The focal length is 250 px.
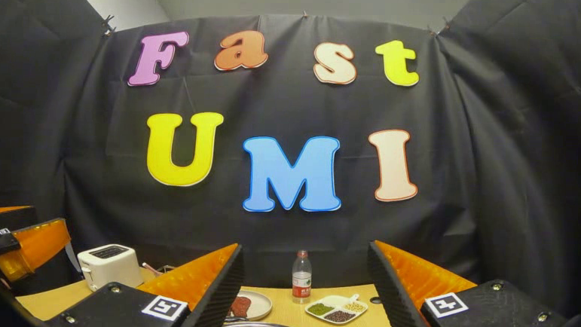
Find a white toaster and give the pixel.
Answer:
(108,264)

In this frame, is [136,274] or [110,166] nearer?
[136,274]

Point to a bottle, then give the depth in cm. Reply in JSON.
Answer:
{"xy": [301, 277], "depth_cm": 67.6}

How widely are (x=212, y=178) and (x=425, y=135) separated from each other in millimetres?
859

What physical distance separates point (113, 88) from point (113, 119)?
17.5 centimetres

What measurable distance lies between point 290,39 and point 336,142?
23.79 inches

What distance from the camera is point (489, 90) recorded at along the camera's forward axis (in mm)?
669

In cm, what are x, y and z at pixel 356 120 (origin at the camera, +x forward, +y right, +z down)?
(90.6, 25.6, -18.7)

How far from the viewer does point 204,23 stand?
998 millimetres

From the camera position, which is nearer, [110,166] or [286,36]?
[110,166]

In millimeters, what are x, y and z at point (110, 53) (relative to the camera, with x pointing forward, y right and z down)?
(837, -920, -595)

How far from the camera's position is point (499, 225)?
55.8 cm

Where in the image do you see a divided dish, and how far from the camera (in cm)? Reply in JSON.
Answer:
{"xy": [335, 309], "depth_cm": 59.1}

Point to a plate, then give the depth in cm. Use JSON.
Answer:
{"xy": [256, 307], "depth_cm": 62.3}

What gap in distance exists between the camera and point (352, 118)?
2.984 feet

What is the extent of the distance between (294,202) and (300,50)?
2.442 ft

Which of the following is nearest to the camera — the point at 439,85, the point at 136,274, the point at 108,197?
the point at 136,274

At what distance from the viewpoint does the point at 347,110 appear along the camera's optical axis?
91.7 cm

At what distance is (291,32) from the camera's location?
101.2cm

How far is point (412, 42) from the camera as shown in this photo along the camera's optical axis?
3.286 ft

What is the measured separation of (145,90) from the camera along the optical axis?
86.9cm
